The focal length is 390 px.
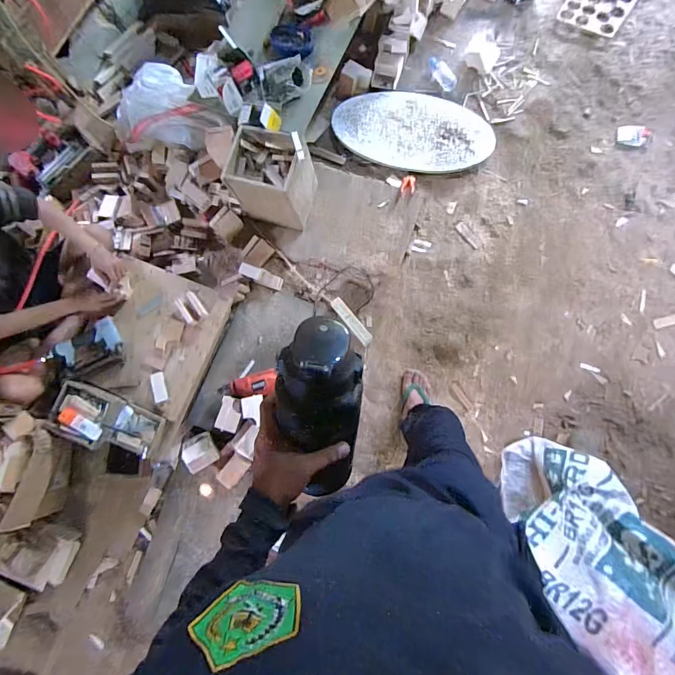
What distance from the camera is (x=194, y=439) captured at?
1353 millimetres

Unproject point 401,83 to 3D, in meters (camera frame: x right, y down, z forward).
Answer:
(0.253, -1.005, 1.494)

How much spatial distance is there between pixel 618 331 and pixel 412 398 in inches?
30.16

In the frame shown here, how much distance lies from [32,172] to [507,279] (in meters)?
1.827

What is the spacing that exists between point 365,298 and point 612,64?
1.315 meters

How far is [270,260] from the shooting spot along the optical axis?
1.466m

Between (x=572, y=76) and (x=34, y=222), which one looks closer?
(x=34, y=222)

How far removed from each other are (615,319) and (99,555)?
1.974m

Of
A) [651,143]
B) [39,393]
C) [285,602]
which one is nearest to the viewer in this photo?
[285,602]

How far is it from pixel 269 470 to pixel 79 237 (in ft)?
4.268

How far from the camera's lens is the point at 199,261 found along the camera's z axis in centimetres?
149.4

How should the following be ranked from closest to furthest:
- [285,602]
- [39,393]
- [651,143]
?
[285,602] → [39,393] → [651,143]

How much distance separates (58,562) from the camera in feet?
4.497

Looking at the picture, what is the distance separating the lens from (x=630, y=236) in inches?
54.56

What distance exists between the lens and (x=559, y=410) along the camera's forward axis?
53.33 inches

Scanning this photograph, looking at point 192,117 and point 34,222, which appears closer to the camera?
point 34,222

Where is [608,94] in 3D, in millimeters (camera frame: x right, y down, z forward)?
(1036, -931, 1460)

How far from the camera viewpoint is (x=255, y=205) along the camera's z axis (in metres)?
1.378

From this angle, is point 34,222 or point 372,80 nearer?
point 34,222

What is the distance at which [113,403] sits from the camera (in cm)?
125.1

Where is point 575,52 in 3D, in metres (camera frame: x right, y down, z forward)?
(0.926, -1.114, 1.478)

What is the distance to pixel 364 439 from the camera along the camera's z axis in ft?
4.553

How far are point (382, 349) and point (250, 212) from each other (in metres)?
0.698
